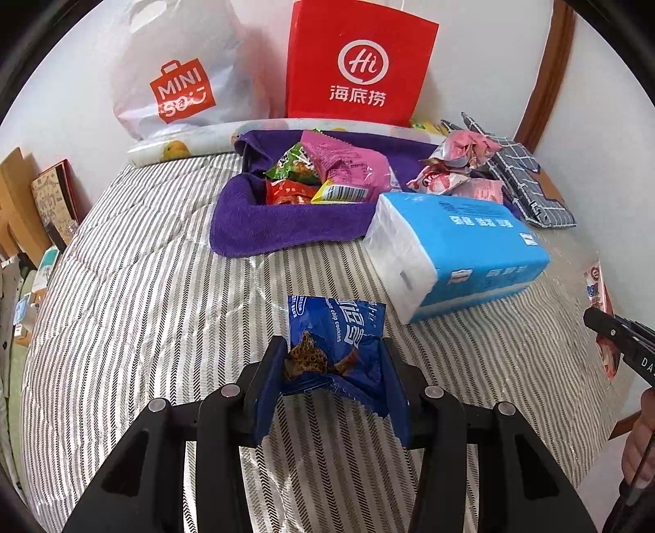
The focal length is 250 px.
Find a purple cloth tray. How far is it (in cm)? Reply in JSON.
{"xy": [246, 226], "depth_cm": 17.9}
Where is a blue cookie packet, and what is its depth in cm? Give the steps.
Location: (335, 337)
Endpoints: (335, 393), (342, 299)
Apparent span = sqrt((342 - 335)**2 + (393 - 299)**2) = 94 px
True span ~ 4.6 cm
Depth = focal length * true span / apparent span = 250 * 4.6 / 94 = 12.2 cm
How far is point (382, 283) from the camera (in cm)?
19.2
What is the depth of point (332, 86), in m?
0.323
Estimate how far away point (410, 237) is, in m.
0.151
